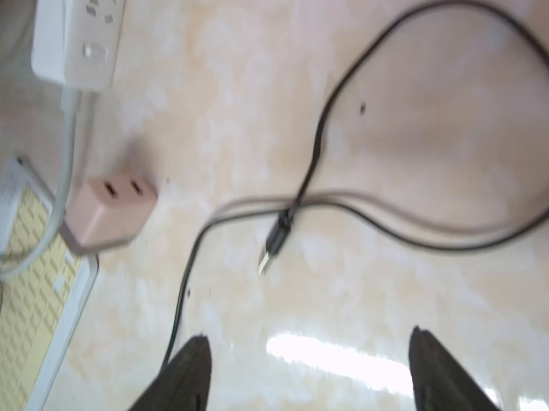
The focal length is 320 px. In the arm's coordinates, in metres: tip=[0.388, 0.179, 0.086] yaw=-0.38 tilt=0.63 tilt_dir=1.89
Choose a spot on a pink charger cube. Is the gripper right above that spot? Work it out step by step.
Pink charger cube: at (112, 205)
Where the gripper would land: (369, 281)
Error right in the image ≈ -0.150 m
Error up in the image ≈ 0.031 m
Image right, in the arm's axes = (cos(yaw), sin(yaw)) = (cos(-0.38), sin(-0.38)) = (0.929, -0.371)
Image up, in the arm's axes = (-sin(yaw), cos(yaw)) = (0.371, 0.929)
Move = error right × image right + error up × image up = -0.150 × (0.929, -0.371) + 0.031 × (0.371, 0.929) = (-0.128, 0.084) m
Goal = tip + move = (0.388, 0.179) + (-0.128, 0.084) = (0.260, 0.263) m
Distance to move = √((-0.128)² + 0.084²) = 0.153 m
Lined up (within 0.02 m)? 0.153 ≥ 0.02, so no
